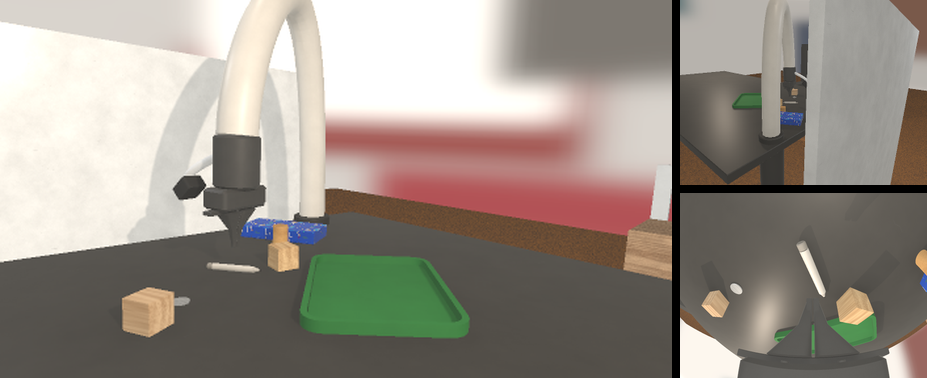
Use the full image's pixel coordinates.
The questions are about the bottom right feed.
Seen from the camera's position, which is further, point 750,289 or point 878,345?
point 878,345

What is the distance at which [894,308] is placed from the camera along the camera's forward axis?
18.9 cm

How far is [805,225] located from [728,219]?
8.8cm

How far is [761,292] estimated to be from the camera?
169 mm

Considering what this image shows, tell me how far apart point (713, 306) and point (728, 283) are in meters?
0.053

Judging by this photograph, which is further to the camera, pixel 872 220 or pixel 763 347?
pixel 763 347

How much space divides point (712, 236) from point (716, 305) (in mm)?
120

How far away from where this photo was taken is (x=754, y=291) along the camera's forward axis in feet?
0.552

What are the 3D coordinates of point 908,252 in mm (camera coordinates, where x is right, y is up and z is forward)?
(141, 46, 103)

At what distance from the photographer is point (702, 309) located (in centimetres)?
24.3

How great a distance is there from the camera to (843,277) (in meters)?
0.141

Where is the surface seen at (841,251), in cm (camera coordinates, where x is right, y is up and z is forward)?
(4.1, 3.8, 11.6)

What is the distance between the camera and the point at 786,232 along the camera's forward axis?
10.6cm

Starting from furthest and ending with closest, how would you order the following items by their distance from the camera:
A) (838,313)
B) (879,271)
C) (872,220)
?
1. (838,313)
2. (879,271)
3. (872,220)

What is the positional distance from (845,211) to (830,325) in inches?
7.52

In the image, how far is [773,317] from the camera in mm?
218

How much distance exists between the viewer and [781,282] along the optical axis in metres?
0.154

